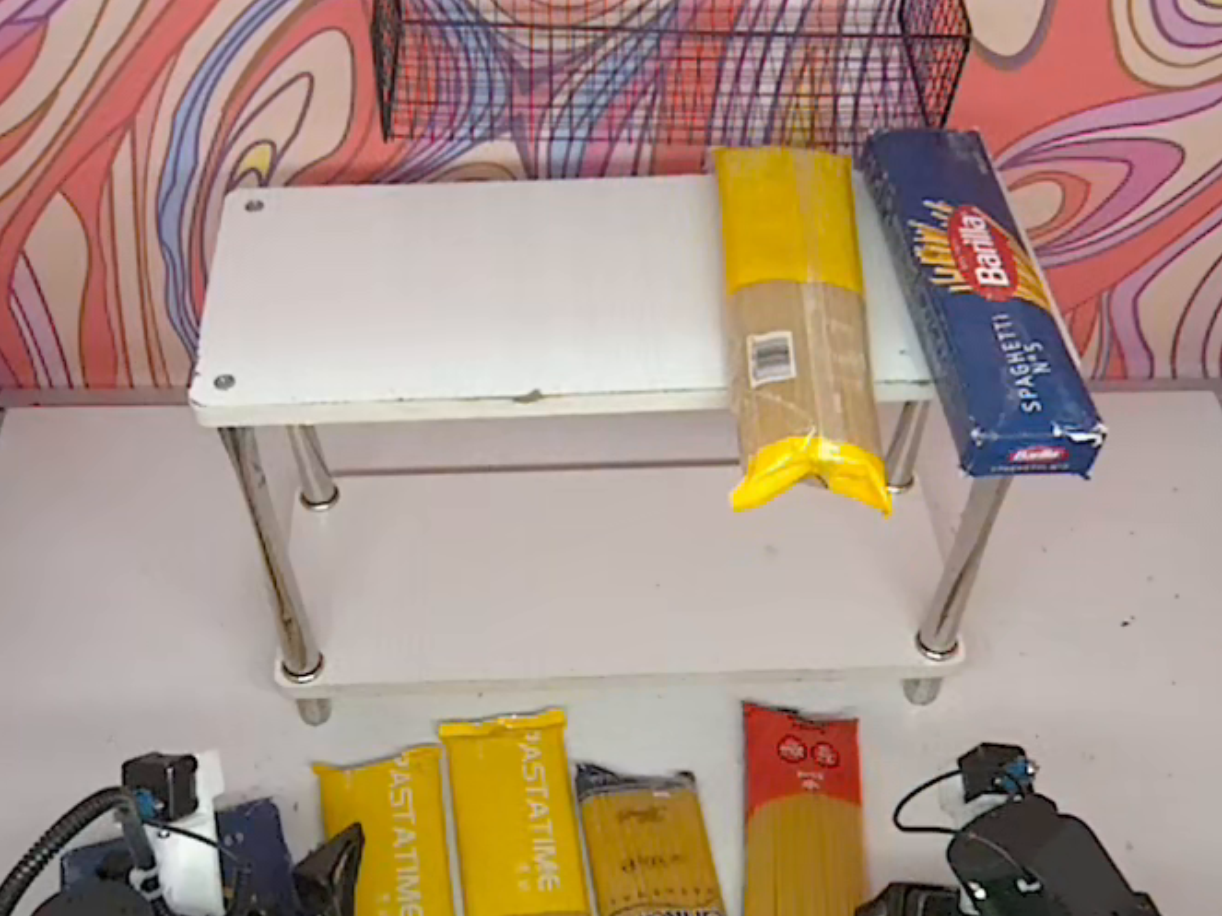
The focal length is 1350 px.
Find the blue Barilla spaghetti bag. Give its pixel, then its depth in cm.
(1027, 422), 68.9 cm
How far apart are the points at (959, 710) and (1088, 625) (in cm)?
14.4
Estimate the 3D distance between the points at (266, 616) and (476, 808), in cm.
20.2
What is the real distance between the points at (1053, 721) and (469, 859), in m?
0.455
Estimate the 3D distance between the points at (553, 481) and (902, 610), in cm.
28.8
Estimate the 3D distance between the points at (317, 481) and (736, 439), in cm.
44.7
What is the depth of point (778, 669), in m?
0.974
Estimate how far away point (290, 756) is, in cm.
99.9
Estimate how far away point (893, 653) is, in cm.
98.9
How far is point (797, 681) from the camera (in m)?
0.979
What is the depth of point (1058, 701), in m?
1.037
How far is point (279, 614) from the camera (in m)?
0.909
